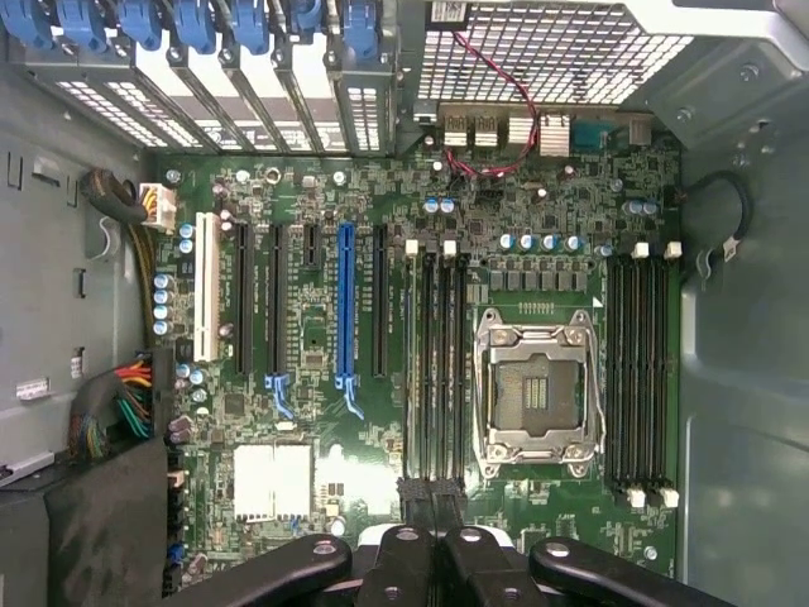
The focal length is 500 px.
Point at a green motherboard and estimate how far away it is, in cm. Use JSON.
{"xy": [301, 443], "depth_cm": 30.2}
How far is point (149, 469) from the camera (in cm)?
25.7
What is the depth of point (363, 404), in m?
0.304
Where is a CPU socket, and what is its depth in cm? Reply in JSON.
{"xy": [537, 398], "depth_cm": 30.5}
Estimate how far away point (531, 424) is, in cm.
30.4
